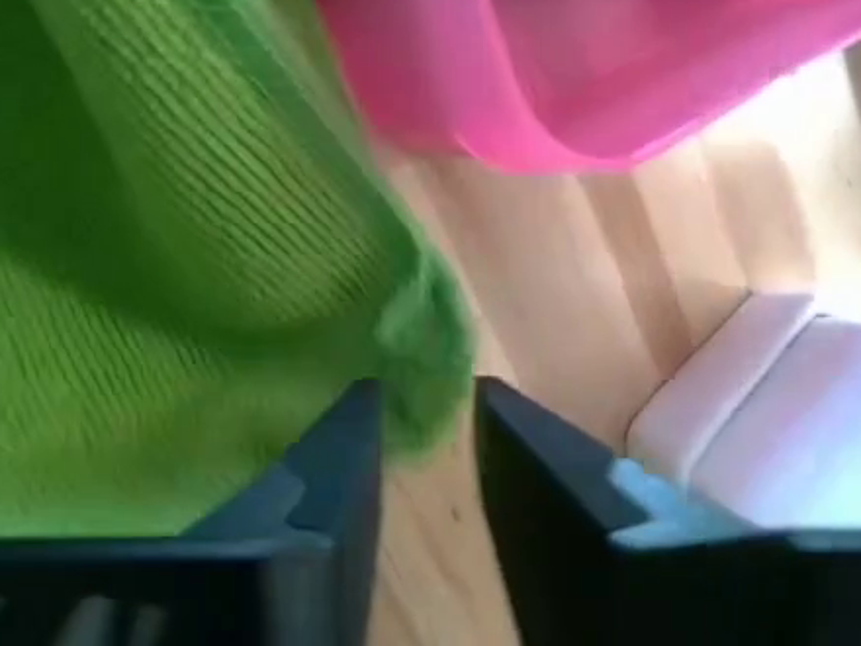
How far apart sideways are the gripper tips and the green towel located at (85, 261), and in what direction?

Left by 0.068 m.

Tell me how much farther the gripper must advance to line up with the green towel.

0.025 m.

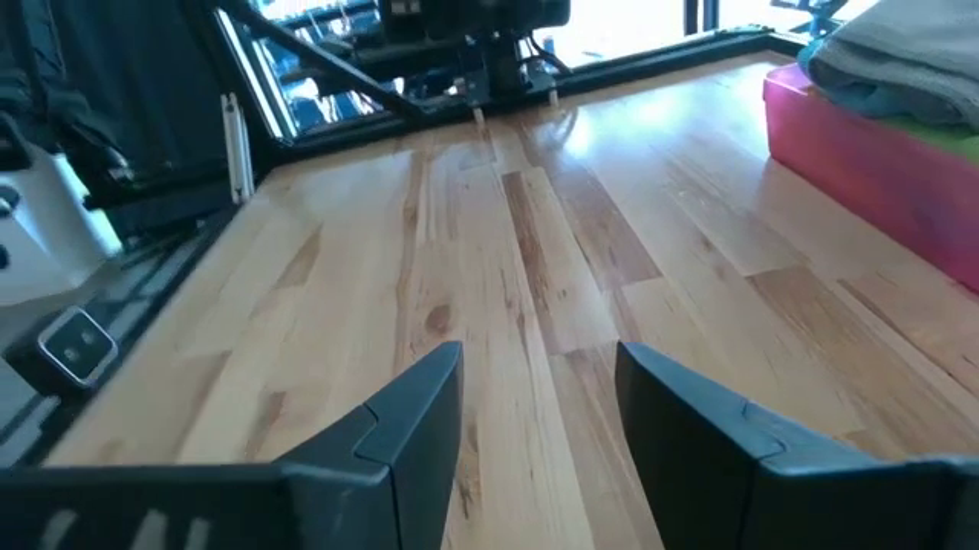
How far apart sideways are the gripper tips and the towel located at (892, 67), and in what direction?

Right by 0.224 m.

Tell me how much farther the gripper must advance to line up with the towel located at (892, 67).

0.222 m.

